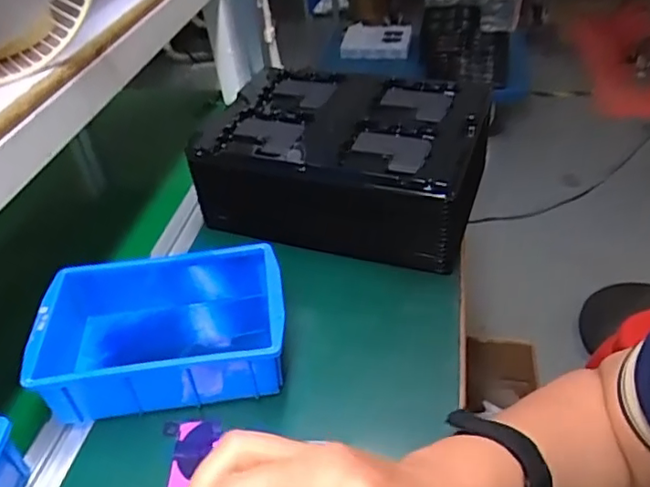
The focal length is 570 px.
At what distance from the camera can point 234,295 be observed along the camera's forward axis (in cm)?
56.4

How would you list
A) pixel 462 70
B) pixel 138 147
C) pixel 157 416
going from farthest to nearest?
pixel 462 70 → pixel 138 147 → pixel 157 416

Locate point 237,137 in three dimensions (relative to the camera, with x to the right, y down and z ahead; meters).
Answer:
(-0.096, -0.117, 0.632)

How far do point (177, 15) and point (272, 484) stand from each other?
0.733 meters

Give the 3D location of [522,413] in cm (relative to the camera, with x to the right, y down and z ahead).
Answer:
(12.5, 10.8, 36.5)

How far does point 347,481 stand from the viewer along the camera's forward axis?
0.227m

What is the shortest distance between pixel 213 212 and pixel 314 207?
124mm

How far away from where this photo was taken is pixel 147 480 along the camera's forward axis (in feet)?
1.410

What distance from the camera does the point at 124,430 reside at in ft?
1.522

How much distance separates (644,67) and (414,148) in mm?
2016

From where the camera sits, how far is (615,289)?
4.723ft

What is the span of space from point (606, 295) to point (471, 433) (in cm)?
127.6

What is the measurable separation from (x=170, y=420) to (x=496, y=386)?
2.516 feet

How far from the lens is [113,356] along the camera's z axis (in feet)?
1.725

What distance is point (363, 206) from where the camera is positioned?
22.01 inches

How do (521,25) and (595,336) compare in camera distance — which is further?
(521,25)

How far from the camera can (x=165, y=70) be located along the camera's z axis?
91.3 centimetres

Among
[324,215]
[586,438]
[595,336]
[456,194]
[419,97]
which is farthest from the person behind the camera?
[595,336]

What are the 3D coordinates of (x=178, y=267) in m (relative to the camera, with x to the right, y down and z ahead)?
(-0.137, 0.023, 0.539)

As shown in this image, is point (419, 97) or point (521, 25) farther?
point (521, 25)

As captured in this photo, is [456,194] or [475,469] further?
[456,194]

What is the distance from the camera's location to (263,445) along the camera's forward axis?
24.5 cm

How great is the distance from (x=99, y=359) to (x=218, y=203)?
0.204 meters
